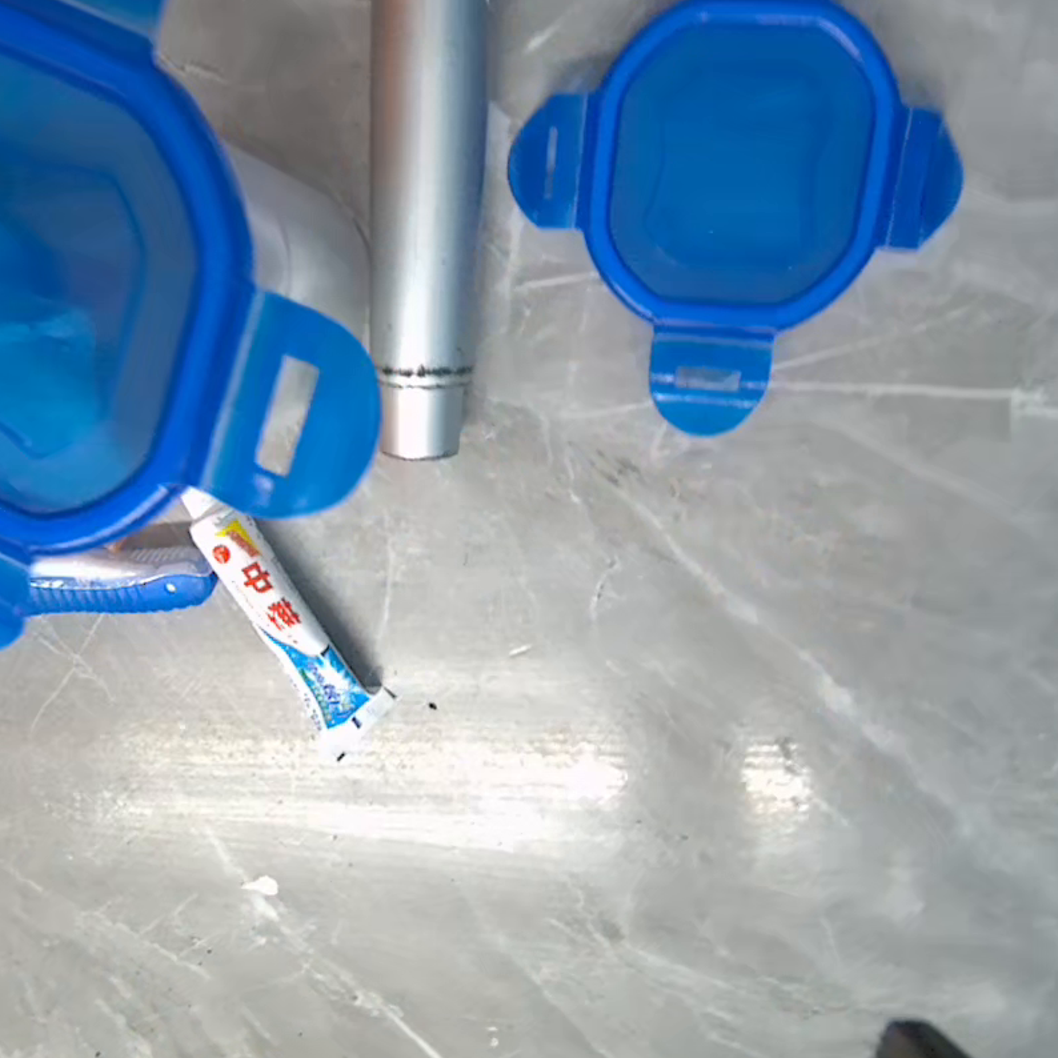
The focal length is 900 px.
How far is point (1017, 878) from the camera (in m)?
0.298
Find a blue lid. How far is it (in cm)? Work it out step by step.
Pixel: (745, 160)
Edges: (626, 45), (853, 278)
Size in pixels = √((853 − 626)² + (278 − 45)²) = 325 px
True size ≈ 8.5 cm
Depth = focal length × true size ÷ size in pixels = 900 × 8.5 ÷ 325 = 23.5 cm
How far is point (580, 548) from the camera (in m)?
0.293
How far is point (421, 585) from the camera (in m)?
0.305
